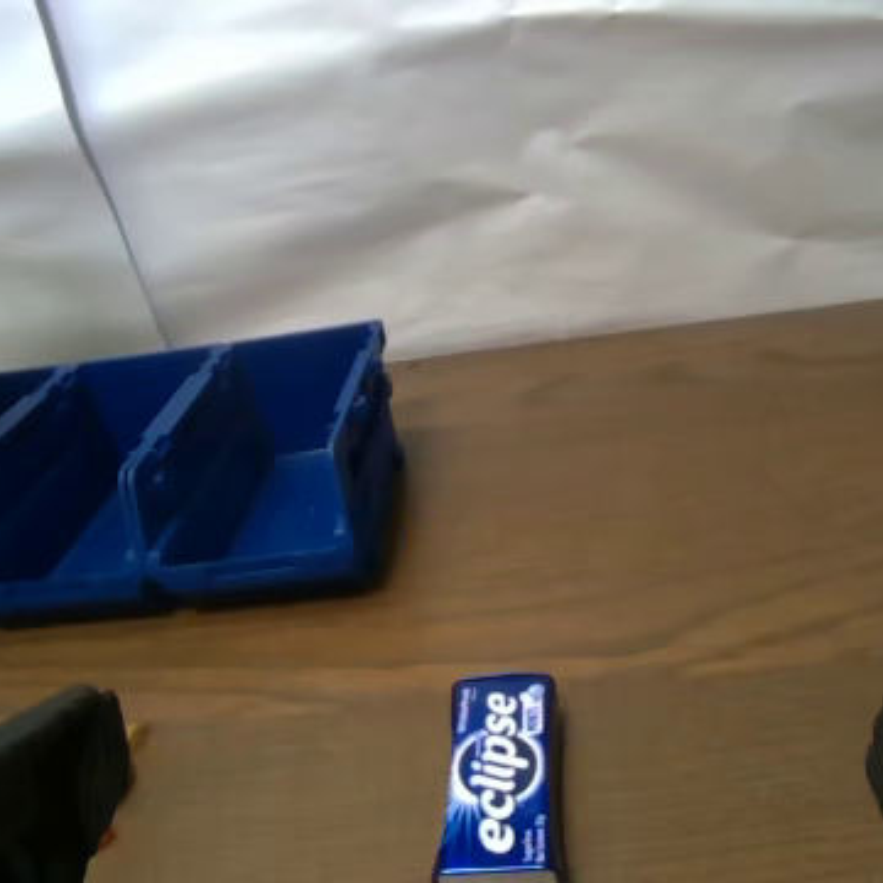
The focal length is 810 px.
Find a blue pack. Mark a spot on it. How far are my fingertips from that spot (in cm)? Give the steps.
Where the fingertips would meet: pixel (508, 695), depth ≈ 9.9 cm
Blue pack: pixel (501, 837), depth ≈ 23.9 cm
Forward = object depth − fingertip depth = 23.9 − 9.9 = 14.0 cm
Right of the fingertips ≈ -0.1 cm
Down from the fingertips ≈ 8.5 cm
Total distance = √(forward² + right² + down²) = √(14.0² + (-0.1)² + 8.5²) = 16.4 cm
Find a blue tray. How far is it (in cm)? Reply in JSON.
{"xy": [131, 481], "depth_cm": 35.9}
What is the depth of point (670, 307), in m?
0.599
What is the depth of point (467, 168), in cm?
54.1
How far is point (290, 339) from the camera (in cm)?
47.9
